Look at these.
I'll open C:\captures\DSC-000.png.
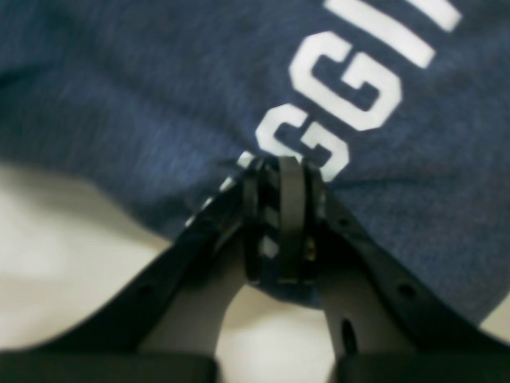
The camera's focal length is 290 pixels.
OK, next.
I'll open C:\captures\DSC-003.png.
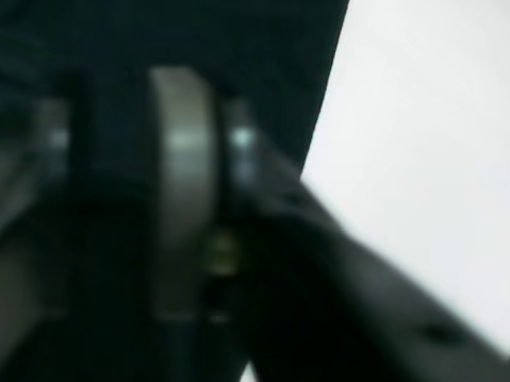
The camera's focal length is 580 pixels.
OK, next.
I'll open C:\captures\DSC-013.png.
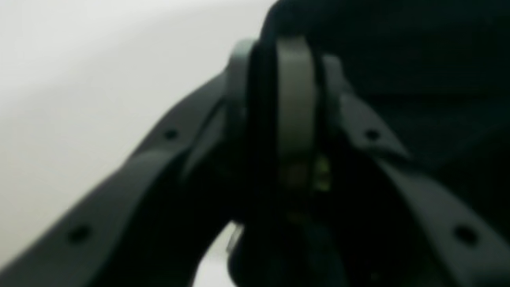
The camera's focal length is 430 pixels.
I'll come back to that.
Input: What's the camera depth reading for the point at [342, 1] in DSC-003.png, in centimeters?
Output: 21.4
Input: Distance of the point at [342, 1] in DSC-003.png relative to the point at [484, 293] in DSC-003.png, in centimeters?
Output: 12.6
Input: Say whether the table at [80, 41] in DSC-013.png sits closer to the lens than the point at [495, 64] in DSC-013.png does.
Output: No.
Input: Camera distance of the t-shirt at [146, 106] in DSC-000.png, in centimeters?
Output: 11.6
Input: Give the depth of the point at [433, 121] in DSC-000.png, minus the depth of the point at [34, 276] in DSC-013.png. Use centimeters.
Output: 5.7
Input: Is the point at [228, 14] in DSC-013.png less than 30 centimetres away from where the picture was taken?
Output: Yes.
